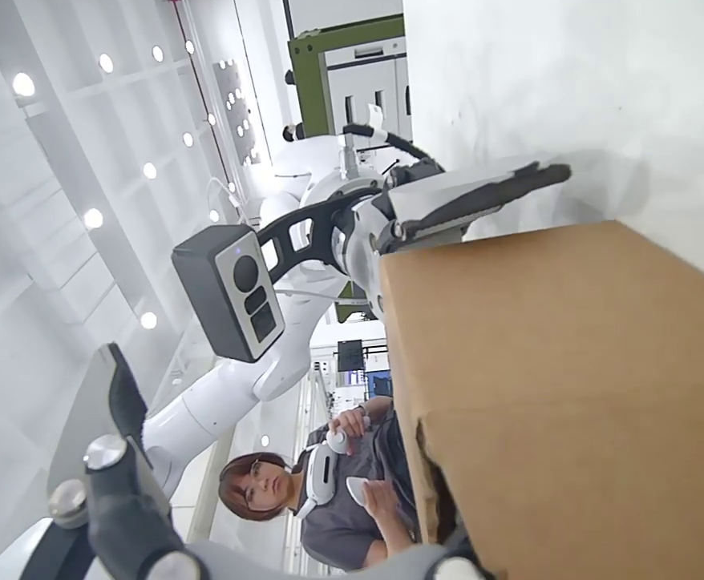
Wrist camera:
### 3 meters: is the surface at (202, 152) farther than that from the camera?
yes

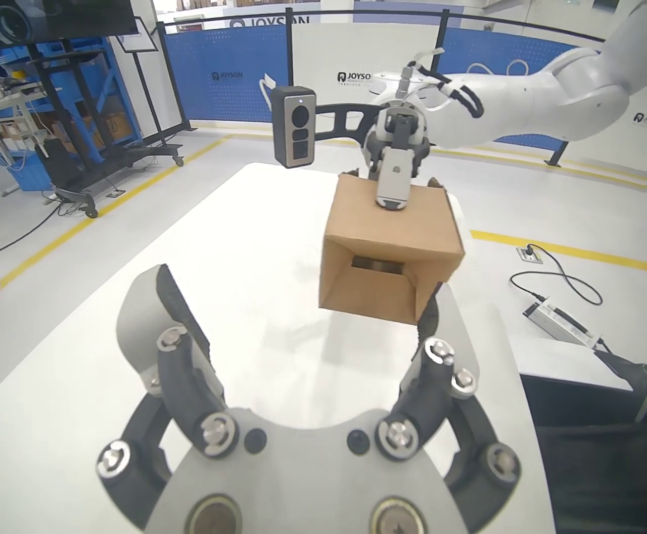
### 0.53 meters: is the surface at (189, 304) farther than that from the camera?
no

